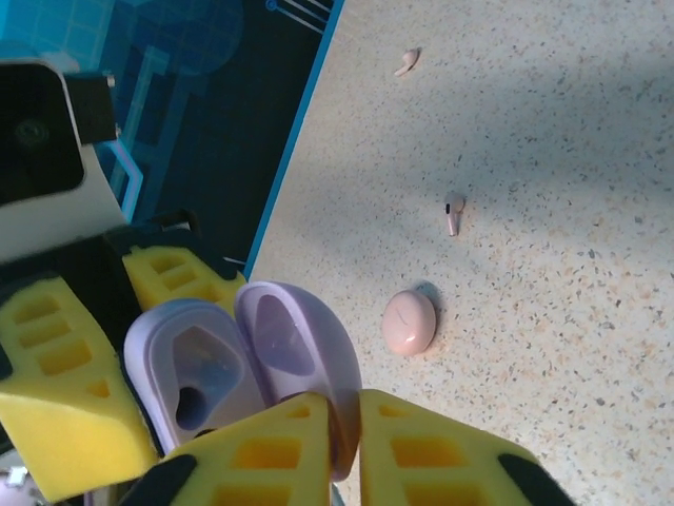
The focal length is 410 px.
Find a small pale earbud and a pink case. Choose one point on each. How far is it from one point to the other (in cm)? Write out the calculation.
Small pale earbud: pixel (454, 216), depth ≈ 30.1 cm
Pink case: pixel (410, 322), depth ≈ 29.9 cm
Offset across the image ≈ 8.3 cm
Depth offset = 30.1 − 29.9 = 0.2 cm
Total distance = √(offset across the image² + depth offset²) = √(8.3² + 0.2²) = 8.3 cm
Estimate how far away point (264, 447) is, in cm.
7.2
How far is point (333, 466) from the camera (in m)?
0.081
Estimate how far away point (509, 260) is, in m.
0.260
